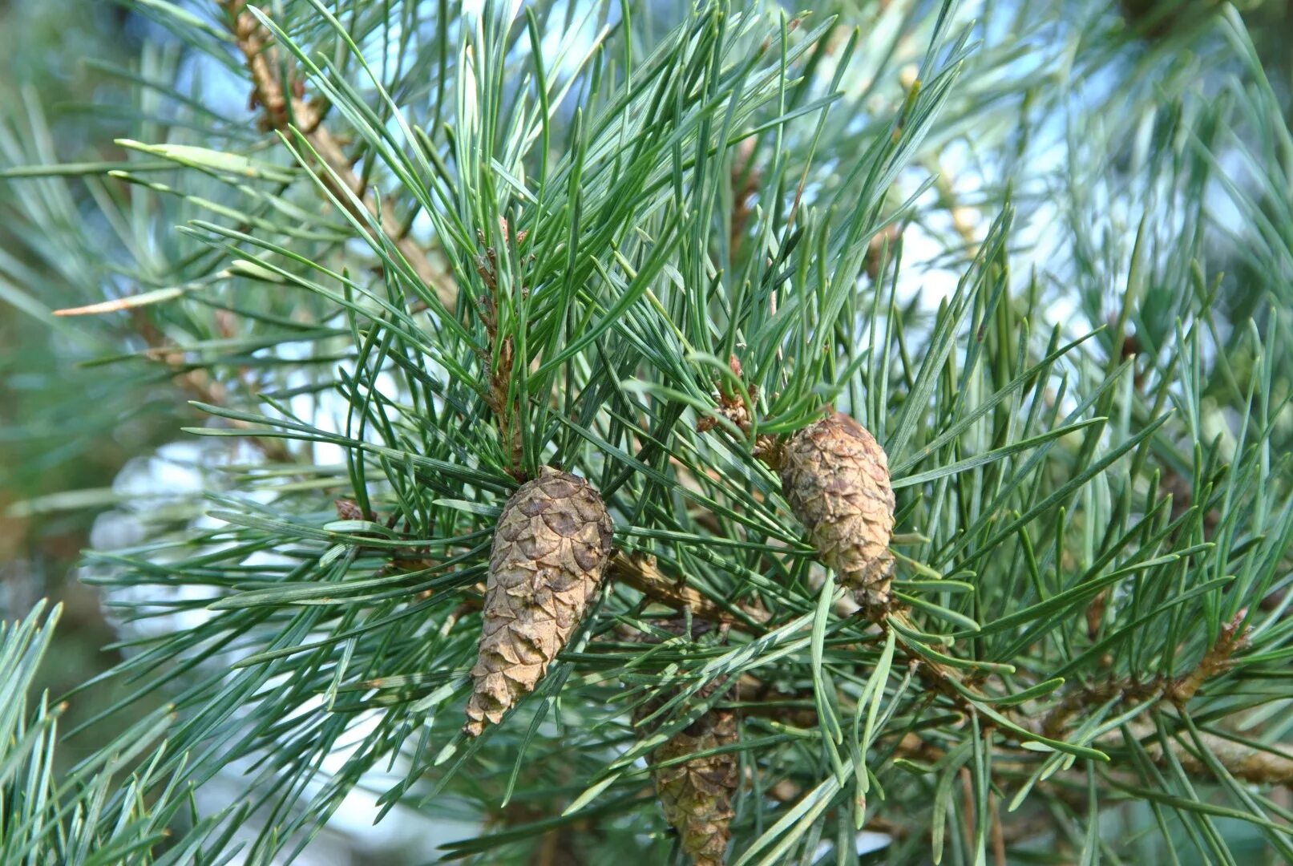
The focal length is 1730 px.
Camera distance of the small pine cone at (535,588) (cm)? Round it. 28 cm.
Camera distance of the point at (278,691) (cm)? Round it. 31 cm.
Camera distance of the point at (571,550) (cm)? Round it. 28 cm.
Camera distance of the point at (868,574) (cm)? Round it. 28 cm.
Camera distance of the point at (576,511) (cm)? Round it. 28 cm.
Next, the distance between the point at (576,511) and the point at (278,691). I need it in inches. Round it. 3 in or so.
